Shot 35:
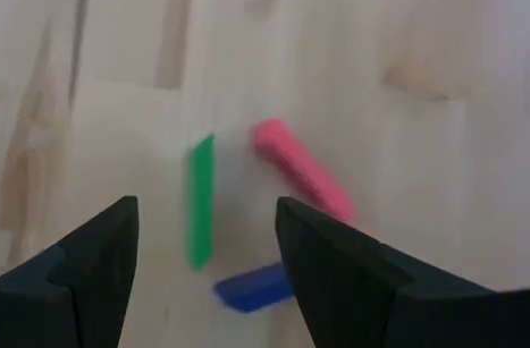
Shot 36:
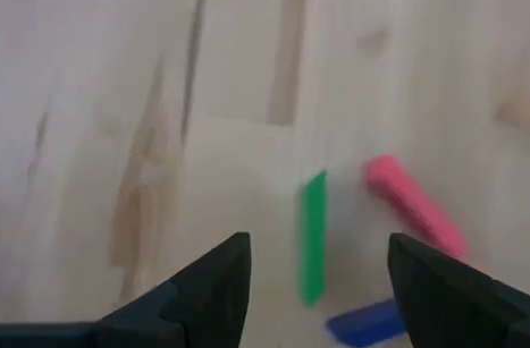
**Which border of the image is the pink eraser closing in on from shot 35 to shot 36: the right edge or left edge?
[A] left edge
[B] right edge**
B

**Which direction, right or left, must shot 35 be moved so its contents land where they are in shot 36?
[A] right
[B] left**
A

